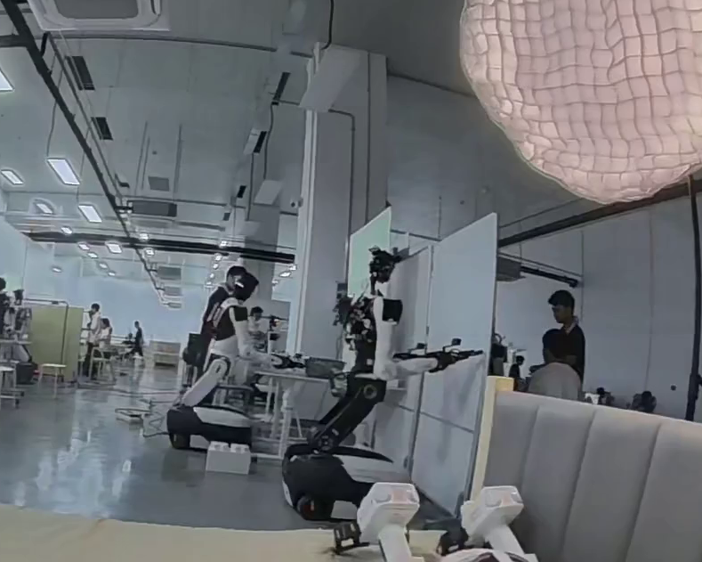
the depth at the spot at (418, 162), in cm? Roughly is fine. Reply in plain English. Measured from the camera, the spot at (418, 162) is 731 cm away.
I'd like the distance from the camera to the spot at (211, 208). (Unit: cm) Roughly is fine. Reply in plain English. The range from the camera to the spot at (211, 208) is 758 cm.
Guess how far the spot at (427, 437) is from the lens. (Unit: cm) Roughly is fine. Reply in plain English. The spot at (427, 437) has a depth from the camera of 333 cm.
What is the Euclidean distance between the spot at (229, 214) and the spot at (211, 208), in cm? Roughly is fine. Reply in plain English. Measured point to point, the spot at (229, 214) and the spot at (211, 208) are 30 cm apart.
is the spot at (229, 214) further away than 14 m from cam No.
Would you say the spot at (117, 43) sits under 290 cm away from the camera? No.
